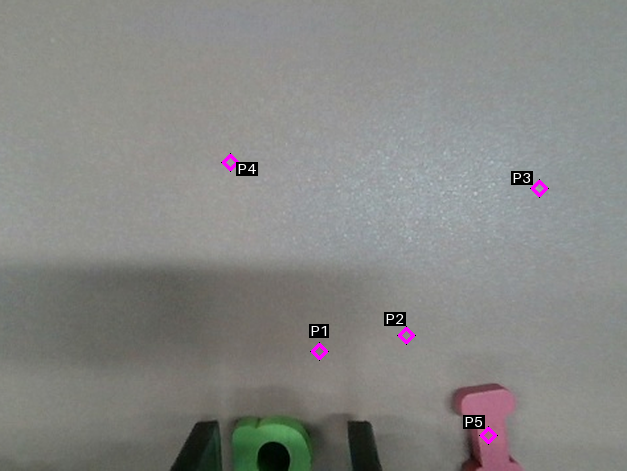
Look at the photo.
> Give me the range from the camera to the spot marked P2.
Its depth is about 16.1 centimetres.
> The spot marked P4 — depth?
Around 16.2 centimetres.
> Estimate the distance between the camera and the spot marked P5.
Around 15.3 centimetres.
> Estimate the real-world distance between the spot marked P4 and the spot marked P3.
It comes to 9.8 centimetres.
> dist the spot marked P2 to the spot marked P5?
roughly 3.9 centimetres
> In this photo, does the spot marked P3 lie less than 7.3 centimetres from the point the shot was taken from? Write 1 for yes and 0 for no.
0
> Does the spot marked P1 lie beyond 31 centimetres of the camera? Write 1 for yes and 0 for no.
0
